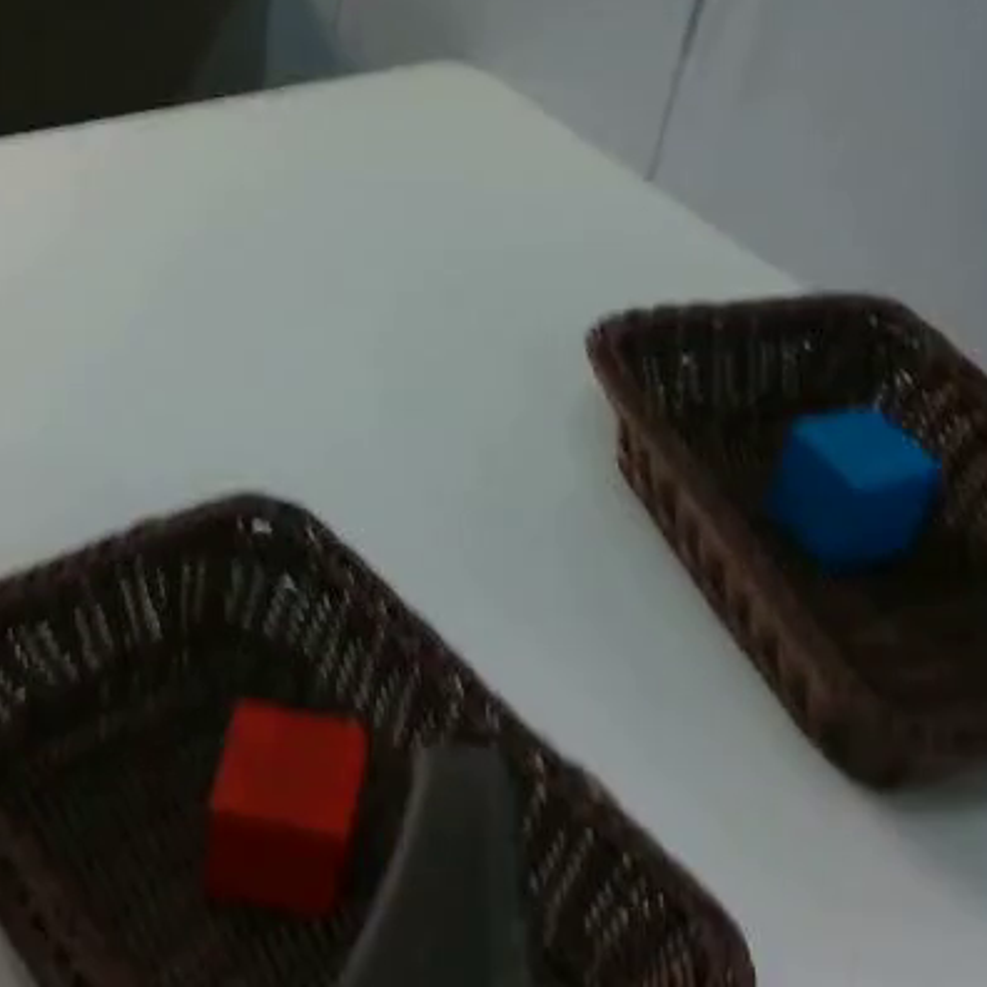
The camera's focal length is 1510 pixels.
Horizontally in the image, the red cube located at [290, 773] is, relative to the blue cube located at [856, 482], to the left.
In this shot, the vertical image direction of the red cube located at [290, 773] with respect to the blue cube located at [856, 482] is down.
